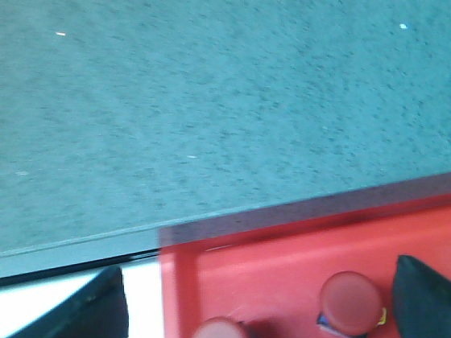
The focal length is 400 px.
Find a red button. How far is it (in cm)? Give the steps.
Location: (351, 305)
Endpoints: (351, 271), (351, 335)
Apparent span = 335 - 271 = 64 px
Physical span ~ 3.7 cm
Depth = focal length * physical span / apparent span = 400 * 3.7 / 64 = 23.1 cm
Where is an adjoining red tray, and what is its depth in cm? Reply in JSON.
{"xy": [260, 278], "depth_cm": 32.8}
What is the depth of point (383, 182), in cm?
25.0
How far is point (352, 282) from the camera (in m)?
0.242
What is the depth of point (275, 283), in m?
0.324
